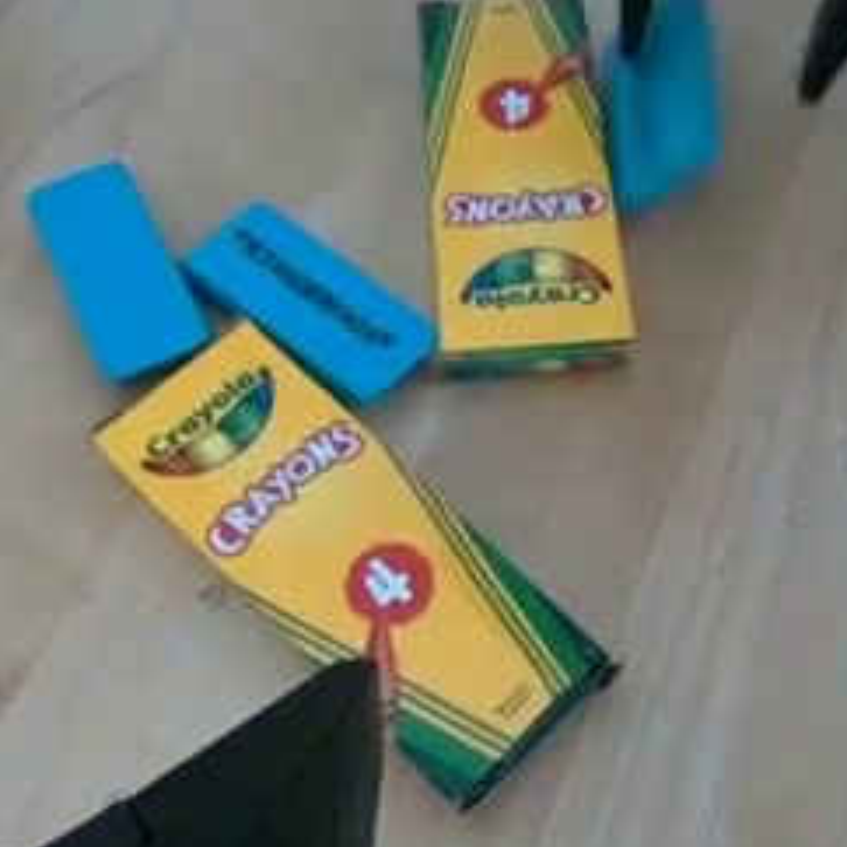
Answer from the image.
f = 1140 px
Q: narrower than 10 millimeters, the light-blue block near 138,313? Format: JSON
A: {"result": false}
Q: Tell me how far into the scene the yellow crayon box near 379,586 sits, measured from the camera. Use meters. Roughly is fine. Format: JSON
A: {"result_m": 0.19}
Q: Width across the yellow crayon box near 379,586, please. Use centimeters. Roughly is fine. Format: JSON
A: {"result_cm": 3}
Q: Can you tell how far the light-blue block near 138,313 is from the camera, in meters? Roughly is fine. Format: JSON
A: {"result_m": 0.22}
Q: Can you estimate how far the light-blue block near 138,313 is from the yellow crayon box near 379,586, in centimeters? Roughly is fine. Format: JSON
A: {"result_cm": 8}
